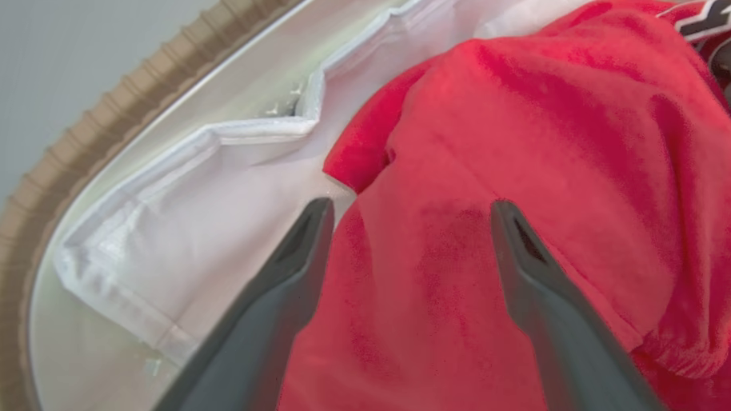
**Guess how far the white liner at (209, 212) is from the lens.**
0.144 metres

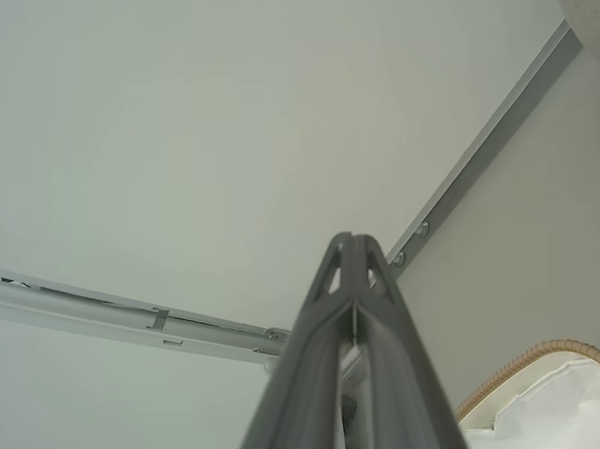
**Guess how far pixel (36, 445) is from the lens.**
0.596 metres

